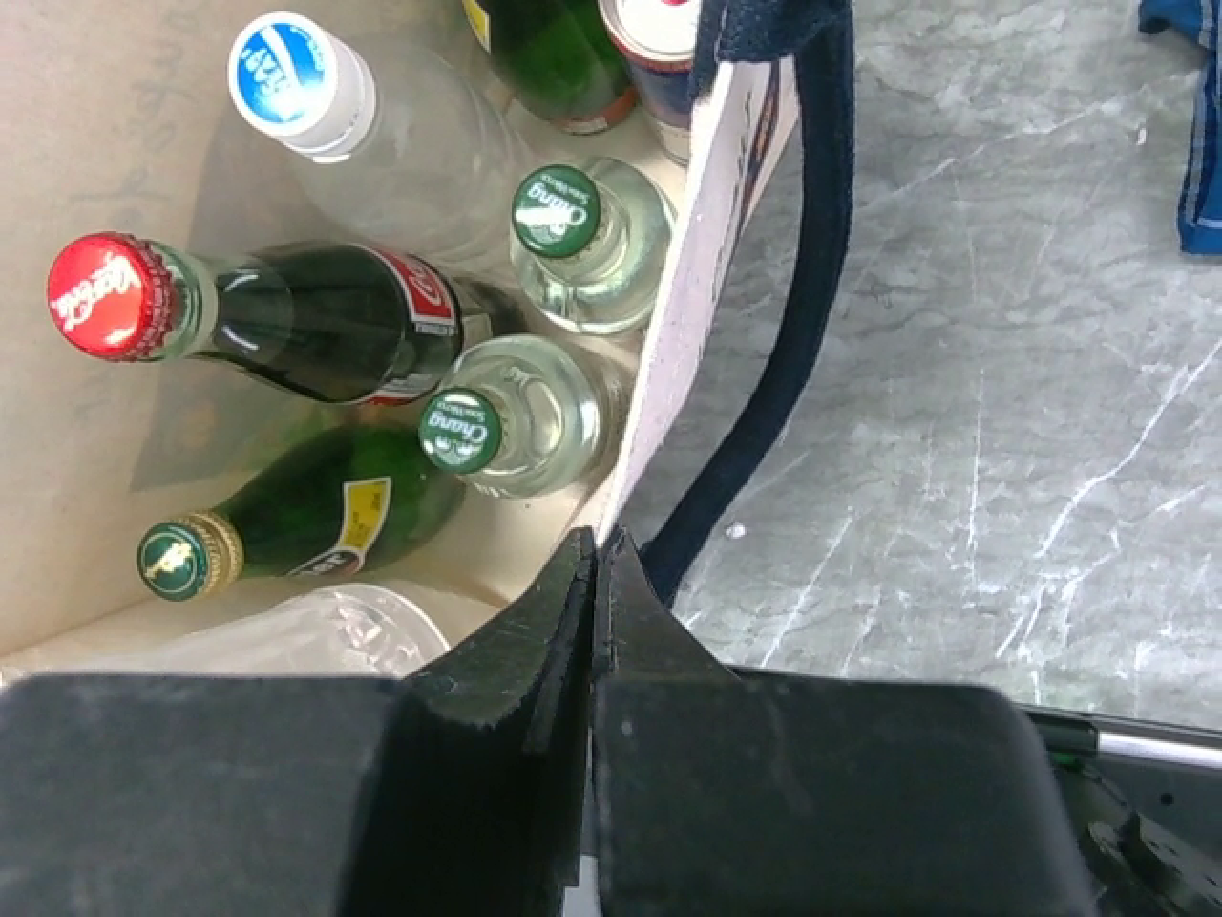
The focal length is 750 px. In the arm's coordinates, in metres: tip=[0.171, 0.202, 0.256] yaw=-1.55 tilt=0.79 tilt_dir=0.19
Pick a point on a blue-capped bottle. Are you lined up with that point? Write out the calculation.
Blue-capped bottle: pixel (409, 161)
Where the gripper would land if lowered straight down: (701, 444)
Gap right in the picture ≈ -0.073 m
Gap up in the picture ≈ 0.099 m
Picture right, in the arm's axes = (cos(yaw), sin(yaw)) = (cos(-1.55), sin(-1.55)) = (0.021, -1.000)
Picture up, in the arm's axes = (-sin(yaw), cos(yaw)) = (1.000, 0.021)
Move = gap right × picture right + gap up × picture up = -0.073 × (0.021, -1.000) + 0.099 × (1.000, 0.021) = (0.097, 0.075) m
New position = tip + move = (0.171, 0.202) + (0.097, 0.075) = (0.268, 0.277) m
Distance to move = √(0.097² + 0.075²) = 0.123 m
Lined up (within 0.02 m)? 0.123 ≥ 0.02, so no
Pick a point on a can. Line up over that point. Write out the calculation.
Can: pixel (652, 33)
Where the gripper would land if lowered straight down: (701, 444)
Gap right in the picture ≈ -0.006 m
Gap up in the picture ≈ 0.147 m
Picture right, in the arm's axes = (cos(yaw), sin(yaw)) = (cos(-1.55), sin(-1.55)) = (0.021, -1.000)
Picture up, in the arm's axes = (-sin(yaw), cos(yaw)) = (1.000, 0.021)
Move = gap right × picture right + gap up × picture up = -0.006 × (0.021, -1.000) + 0.147 × (1.000, 0.021) = (0.147, 0.009) m
New position = tip + move = (0.171, 0.202) + (0.147, 0.009) = (0.318, 0.211) m
Distance to move = √(0.147² + 0.009²) = 0.147 m
Lined up before moving (within 0.02 m)? 0.147 ≥ 0.02, so no
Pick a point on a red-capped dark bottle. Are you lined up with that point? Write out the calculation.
Red-capped dark bottle: pixel (340, 323)
Where the gripper would land if lowered straight down: (701, 444)
Gap right in the picture ≈ -0.095 m
Gap up in the picture ≈ 0.051 m
Picture right, in the arm's axes = (cos(yaw), sin(yaw)) = (cos(-1.55), sin(-1.55)) = (0.021, -1.000)
Picture up, in the arm's axes = (-sin(yaw), cos(yaw)) = (1.000, 0.021)
Move = gap right × picture right + gap up × picture up = -0.095 × (0.021, -1.000) + 0.051 × (1.000, 0.021) = (0.049, 0.096) m
New position = tip + move = (0.171, 0.202) + (0.049, 0.096) = (0.220, 0.298) m
Distance to move = √(0.049² + 0.096²) = 0.108 m
Lined up (within 0.02 m)? 0.108 ≥ 0.02, so no
